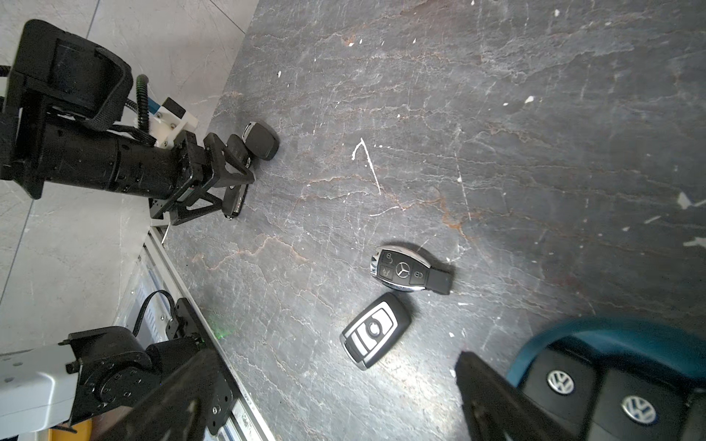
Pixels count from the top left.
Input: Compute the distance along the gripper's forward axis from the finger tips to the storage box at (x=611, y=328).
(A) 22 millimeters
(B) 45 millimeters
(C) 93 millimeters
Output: (A)
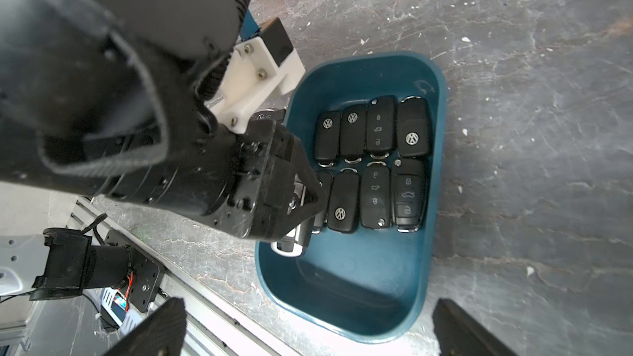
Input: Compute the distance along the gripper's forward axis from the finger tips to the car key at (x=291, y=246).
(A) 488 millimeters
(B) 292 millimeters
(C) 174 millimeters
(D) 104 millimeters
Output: (D)
